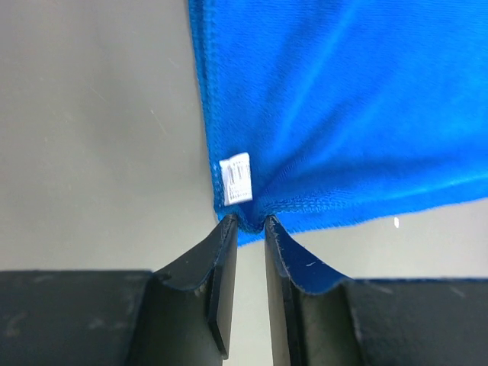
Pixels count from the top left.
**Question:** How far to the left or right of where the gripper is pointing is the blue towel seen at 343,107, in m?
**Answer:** right by 0.054 meters

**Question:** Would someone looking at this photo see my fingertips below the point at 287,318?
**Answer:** no

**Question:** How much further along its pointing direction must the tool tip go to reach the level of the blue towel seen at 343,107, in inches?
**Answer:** 2.6 inches

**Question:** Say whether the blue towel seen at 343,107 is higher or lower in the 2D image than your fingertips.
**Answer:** higher

